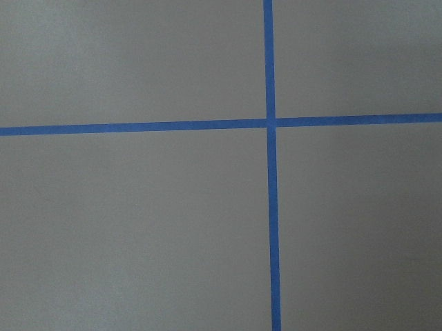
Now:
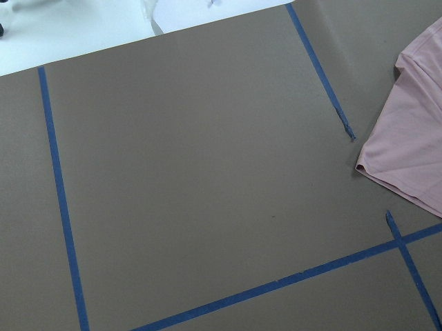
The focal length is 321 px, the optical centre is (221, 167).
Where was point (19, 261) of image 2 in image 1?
[208, 17]
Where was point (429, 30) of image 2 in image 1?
out of view
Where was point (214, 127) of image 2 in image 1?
out of view
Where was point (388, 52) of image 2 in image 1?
out of view
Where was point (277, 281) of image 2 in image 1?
out of view
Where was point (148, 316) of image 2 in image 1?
[336, 111]
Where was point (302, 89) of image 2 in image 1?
out of view
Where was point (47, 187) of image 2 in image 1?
out of view
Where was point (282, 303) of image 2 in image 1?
out of view
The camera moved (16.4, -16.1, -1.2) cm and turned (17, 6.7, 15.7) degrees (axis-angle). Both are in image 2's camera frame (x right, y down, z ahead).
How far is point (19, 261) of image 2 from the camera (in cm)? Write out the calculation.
Match in image 1: (208, 17)
Lens distortion: small
Corrected for the turn = (208, 17) rotated by (-17, -6.7, -15.7) degrees = (148, 132)
Shift in x = 148 - 19 = 129 px
Pixels from centre = 148 - 221 = -73 px
Depth = (focal length * move right - pixels from centre * move ahead) / shift = (321 * 16.4 - (-73) * (-1.2)) / 129 = (5264.4 - 87.6) / 129 = 5176.8 / 129 = 40.1 cm
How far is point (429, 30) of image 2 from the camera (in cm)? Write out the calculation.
Match in image 1: out of view, so can't triangulate
Depth ≈ 51.1 cm
